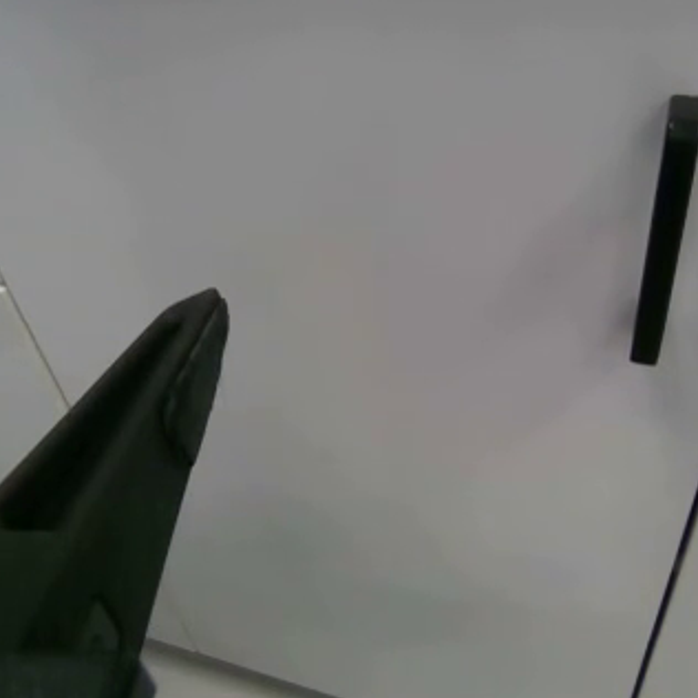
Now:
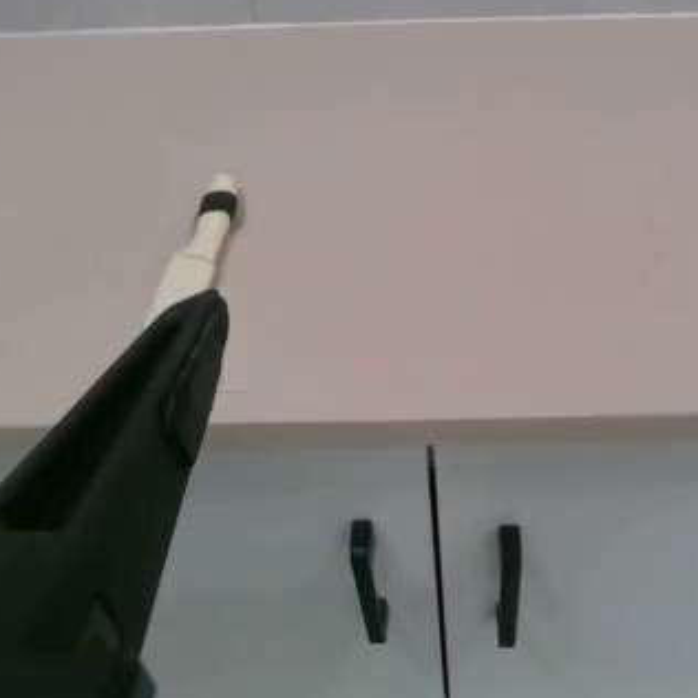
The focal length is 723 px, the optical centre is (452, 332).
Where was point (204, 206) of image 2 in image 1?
out of view
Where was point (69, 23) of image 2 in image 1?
out of view
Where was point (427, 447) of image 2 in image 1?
out of view
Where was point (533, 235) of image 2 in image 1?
out of view
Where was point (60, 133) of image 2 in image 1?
out of view
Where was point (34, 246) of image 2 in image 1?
out of view
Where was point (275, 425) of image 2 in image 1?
out of view
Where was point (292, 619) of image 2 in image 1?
[535, 282]
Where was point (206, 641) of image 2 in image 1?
[397, 316]
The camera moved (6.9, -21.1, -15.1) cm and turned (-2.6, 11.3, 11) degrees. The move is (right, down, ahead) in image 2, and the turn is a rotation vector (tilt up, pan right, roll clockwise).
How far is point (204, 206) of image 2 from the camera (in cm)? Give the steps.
Match in image 1: out of view, so can't triangulate
Depth by eye ~ 44.8 cm
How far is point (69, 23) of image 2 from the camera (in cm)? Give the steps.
Match in image 1: out of view, so can't triangulate
Depth by eye ~ 78.4 cm
